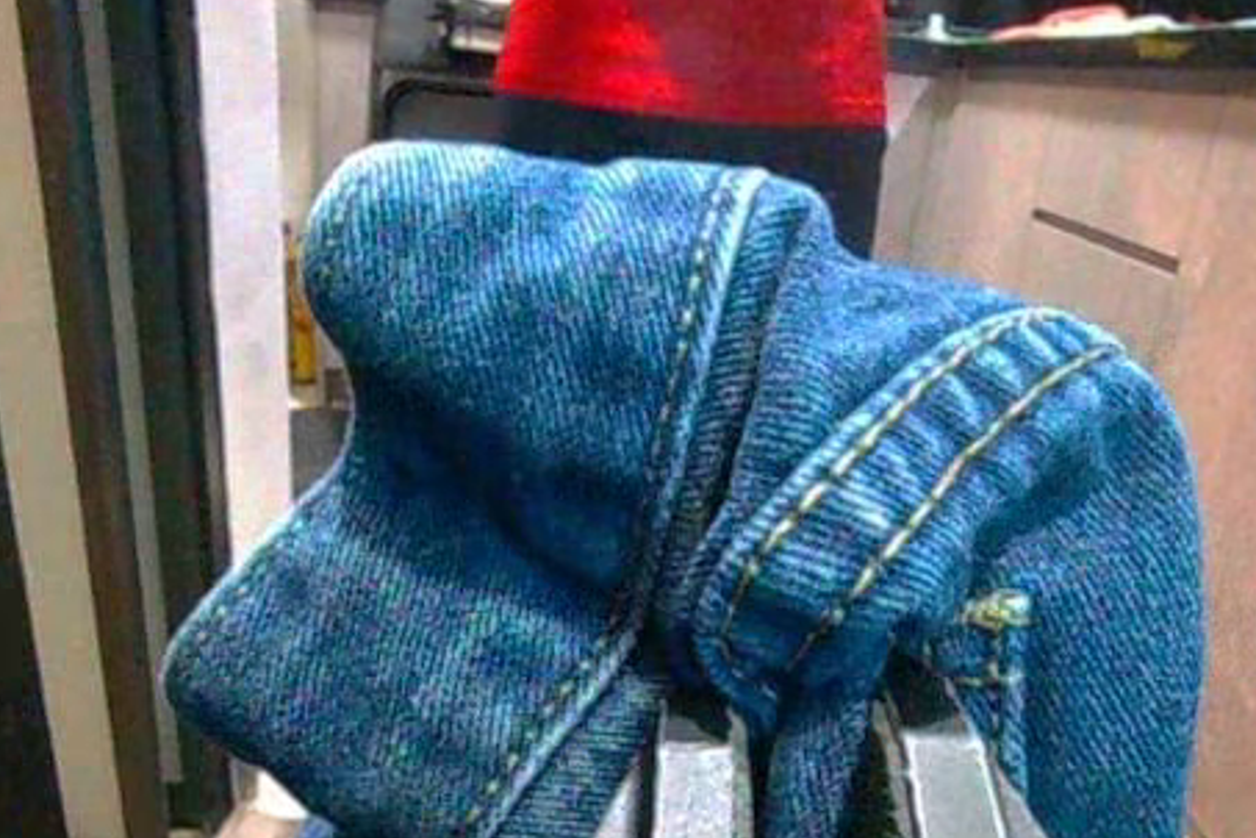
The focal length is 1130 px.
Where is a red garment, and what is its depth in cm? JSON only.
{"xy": [708, 1], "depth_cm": 95.4}
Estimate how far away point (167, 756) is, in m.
1.019
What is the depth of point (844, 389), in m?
0.093
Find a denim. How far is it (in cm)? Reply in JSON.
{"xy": [672, 439], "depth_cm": 9.3}
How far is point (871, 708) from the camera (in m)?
0.090
